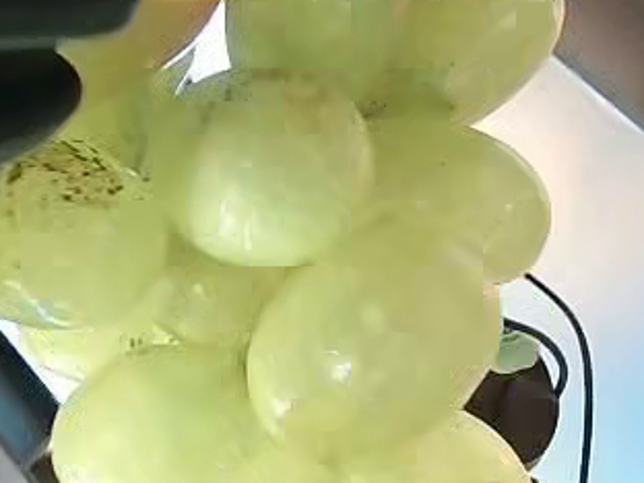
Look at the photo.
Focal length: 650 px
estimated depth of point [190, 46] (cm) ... 9.0
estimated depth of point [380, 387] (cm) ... 7.2
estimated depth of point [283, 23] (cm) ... 8.3
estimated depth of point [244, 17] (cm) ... 8.4
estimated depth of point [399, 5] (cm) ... 9.0
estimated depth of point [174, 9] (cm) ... 8.2
